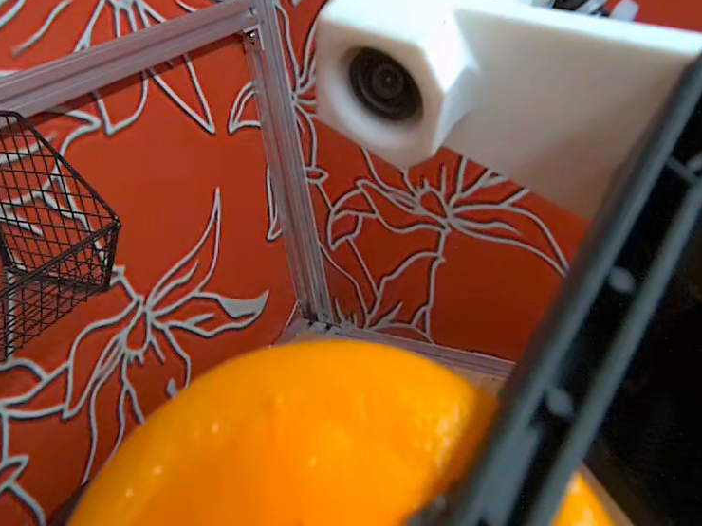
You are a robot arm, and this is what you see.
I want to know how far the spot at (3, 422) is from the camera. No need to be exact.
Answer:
It's roughly 56 cm from the lens.
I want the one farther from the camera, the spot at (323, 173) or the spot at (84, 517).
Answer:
The spot at (323, 173) is more distant.
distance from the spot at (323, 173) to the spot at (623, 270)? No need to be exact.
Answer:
Estimated: 77 cm.
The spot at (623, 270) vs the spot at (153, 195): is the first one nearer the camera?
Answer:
Yep
